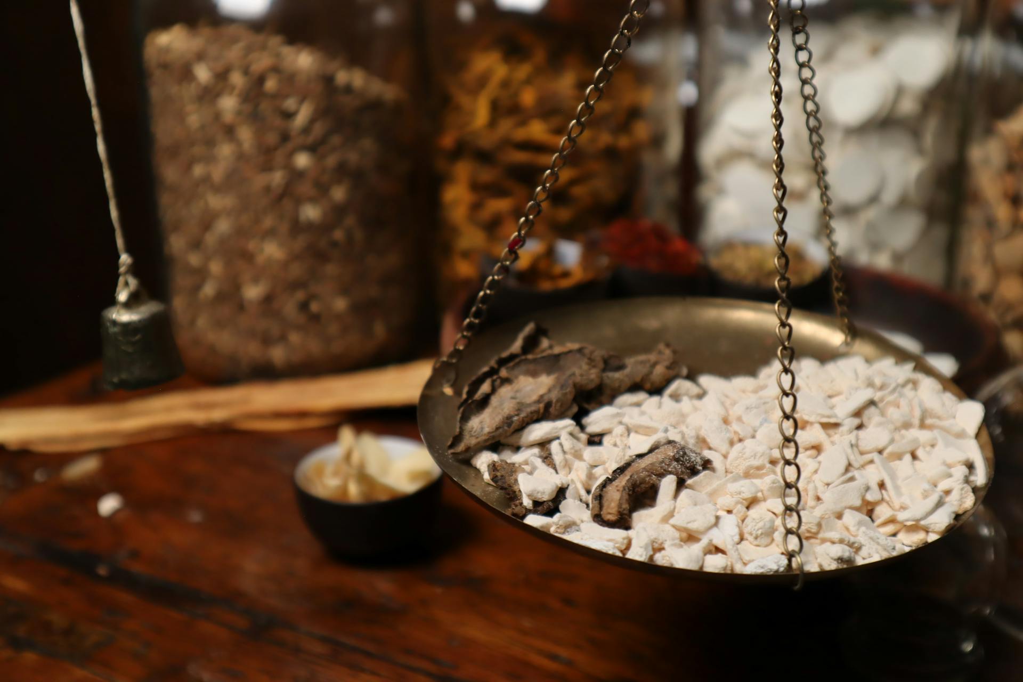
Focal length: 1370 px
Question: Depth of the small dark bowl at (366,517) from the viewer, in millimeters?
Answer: It's roughly 618 millimeters from the lens.

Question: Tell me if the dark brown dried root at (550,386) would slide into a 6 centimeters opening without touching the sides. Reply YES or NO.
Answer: YES

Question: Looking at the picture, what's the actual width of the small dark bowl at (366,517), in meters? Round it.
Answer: Around 0.06 meters across.

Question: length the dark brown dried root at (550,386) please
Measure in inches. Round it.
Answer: It's about 4 inches long.

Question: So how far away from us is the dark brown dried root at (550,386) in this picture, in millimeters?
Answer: It's roughly 549 millimeters from the lens.

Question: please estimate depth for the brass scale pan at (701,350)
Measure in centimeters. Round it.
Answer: Somewhere near 60 centimeters.

